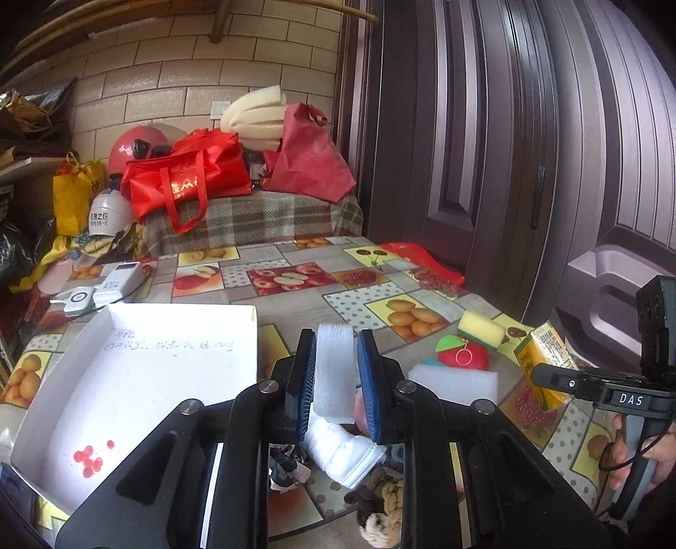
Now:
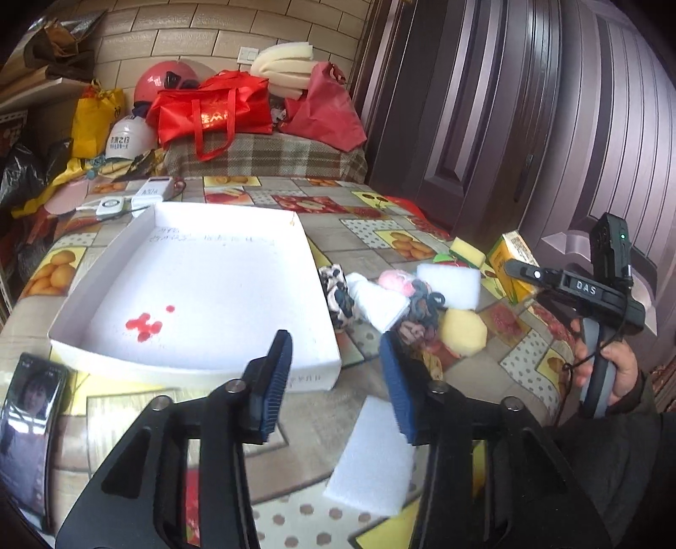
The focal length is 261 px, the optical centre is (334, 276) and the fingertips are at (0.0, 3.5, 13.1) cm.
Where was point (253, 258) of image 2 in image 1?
[204, 372]
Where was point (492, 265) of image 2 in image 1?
[517, 359]
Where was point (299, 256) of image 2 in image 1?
[249, 371]
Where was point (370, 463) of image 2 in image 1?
out of view
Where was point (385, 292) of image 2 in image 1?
[348, 442]
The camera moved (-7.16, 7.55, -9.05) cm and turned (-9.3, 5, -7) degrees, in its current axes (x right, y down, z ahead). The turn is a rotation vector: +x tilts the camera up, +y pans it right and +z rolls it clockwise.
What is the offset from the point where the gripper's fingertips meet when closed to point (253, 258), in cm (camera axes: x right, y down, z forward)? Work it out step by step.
In image 1: (204, 372)
Lens distortion: too large to triangulate
Estimated depth ≈ 34.5 cm
Right of the camera ≈ -11.1 cm
Down from the camera ≈ -2.4 cm
From the fingertips = (right, down, depth) - fingertips = (-11.1, -2.4, 34.5) - (0.0, 3.5, 13.1) = (-11.1, -5.9, 21.4) cm
Between the fingers? no
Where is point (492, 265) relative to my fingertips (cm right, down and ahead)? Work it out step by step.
In image 1: (517, 359)
Lens distortion: too large to triangulate
Estimated depth ≈ 26.3 cm
Right of the camera ≈ 18.4 cm
Down from the camera ≈ -1.3 cm
From the fingertips = (right, down, depth) - fingertips = (18.4, -1.3, 26.3) - (0.0, 3.5, 13.1) = (18.4, -4.8, 13.2) cm
Between the fingers? no
